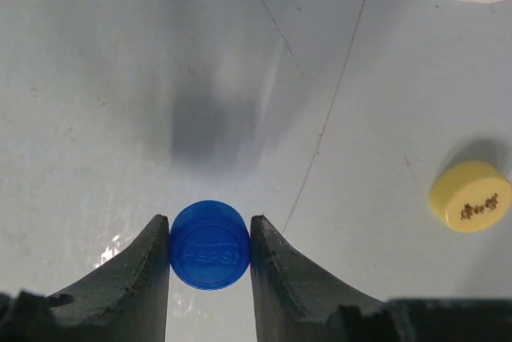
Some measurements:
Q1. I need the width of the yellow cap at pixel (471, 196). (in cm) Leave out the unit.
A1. 2.9

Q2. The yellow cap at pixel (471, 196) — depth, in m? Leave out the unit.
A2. 0.165

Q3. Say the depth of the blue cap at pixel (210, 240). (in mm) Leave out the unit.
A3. 134

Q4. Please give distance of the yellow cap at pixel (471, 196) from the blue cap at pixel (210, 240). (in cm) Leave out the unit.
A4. 11.2

